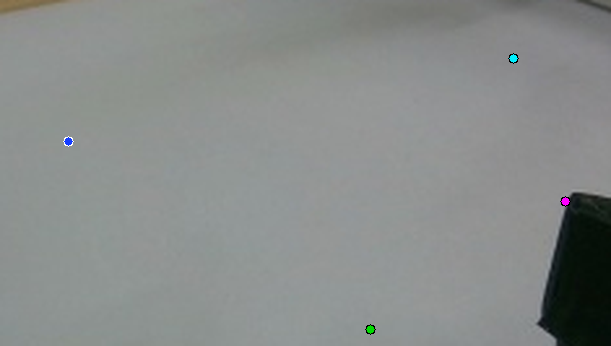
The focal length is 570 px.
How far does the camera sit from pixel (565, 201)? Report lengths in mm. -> 261
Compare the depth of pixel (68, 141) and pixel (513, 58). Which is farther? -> pixel (513, 58)
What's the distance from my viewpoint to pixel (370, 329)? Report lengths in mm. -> 196
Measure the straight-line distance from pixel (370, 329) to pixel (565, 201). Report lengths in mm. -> 117
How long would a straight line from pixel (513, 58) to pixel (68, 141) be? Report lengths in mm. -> 267
